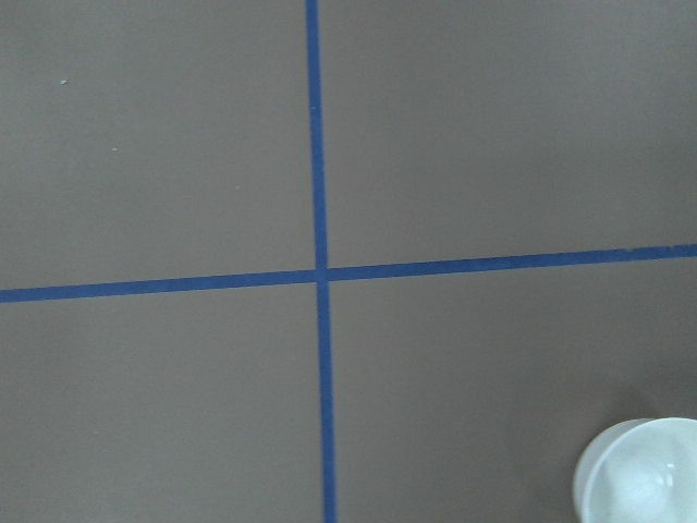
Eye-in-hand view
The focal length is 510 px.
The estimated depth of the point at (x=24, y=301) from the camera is 0.397 m.
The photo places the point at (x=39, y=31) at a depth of 0.411 m.
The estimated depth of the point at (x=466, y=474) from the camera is 0.381 m.
